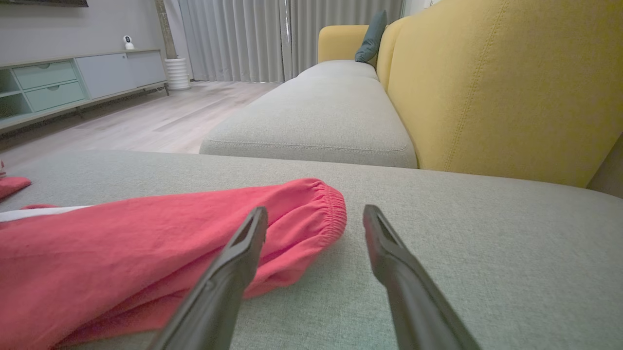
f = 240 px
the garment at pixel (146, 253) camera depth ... 0.16 metres
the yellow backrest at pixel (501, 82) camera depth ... 0.39 metres
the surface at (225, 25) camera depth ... 3.36 metres
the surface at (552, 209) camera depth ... 0.28 metres
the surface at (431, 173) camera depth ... 0.37 metres
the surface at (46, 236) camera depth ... 0.15 metres
